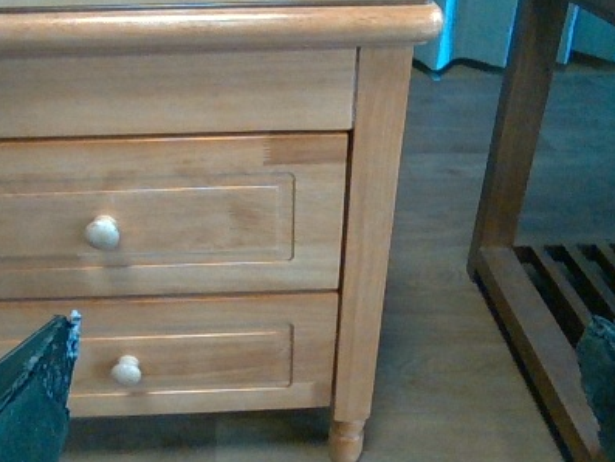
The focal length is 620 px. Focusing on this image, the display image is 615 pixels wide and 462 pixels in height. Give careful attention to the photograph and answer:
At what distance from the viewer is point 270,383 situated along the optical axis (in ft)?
1.932

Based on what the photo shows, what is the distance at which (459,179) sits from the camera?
118.6cm

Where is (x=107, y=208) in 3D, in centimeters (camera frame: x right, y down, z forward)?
(-15.2, -1.7, 45.9)

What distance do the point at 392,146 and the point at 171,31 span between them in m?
0.177

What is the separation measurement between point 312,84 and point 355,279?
0.178 metres

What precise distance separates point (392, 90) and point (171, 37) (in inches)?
6.08

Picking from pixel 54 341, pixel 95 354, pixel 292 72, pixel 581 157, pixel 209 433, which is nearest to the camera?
pixel 54 341

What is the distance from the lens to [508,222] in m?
0.889

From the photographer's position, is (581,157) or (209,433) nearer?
(209,433)

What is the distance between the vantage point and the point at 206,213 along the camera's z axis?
0.469 metres

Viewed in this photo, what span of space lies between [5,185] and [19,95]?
7.5 centimetres

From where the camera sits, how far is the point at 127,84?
0.404 meters

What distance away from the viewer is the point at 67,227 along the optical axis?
465 mm

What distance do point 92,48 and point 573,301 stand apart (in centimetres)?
68.7

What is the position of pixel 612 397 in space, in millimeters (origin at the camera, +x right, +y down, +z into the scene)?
(45, 25, 96)

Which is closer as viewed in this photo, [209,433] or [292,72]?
[292,72]

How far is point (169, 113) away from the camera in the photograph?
1.377 ft

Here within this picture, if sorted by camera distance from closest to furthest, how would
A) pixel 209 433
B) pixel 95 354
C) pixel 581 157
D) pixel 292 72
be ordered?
pixel 292 72
pixel 95 354
pixel 209 433
pixel 581 157

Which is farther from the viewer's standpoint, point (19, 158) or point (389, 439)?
point (389, 439)

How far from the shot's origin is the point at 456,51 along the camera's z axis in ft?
5.395

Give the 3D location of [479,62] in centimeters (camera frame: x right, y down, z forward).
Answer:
(45.8, -45.1, 165.7)

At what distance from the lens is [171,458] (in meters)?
0.684

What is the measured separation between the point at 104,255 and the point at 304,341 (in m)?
0.192
